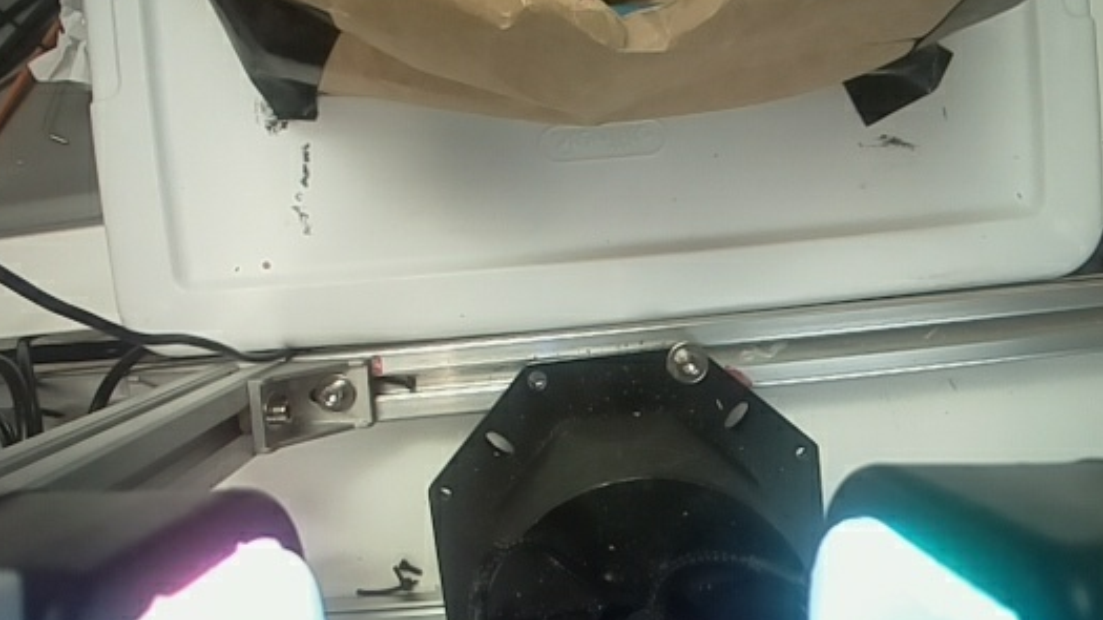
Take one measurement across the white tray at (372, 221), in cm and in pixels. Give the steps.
Real size ≈ 44.1 cm
Opposite edges: (93, 49), (1097, 233)
Size in pixels = sqrt((1097 - 93)^2 + (233 - 49)^2) = 1021 px
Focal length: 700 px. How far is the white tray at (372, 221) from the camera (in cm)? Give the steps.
Depth = focal length * real size / size in pixels = 700 * 44.1 / 1021 = 30.2 cm
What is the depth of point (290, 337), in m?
0.299
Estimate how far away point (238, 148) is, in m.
0.292
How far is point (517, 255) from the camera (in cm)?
29.0
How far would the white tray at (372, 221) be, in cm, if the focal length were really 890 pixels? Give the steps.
Depth = focal length * real size / size in pixels = 890 * 44.1 / 1021 = 38.4 cm
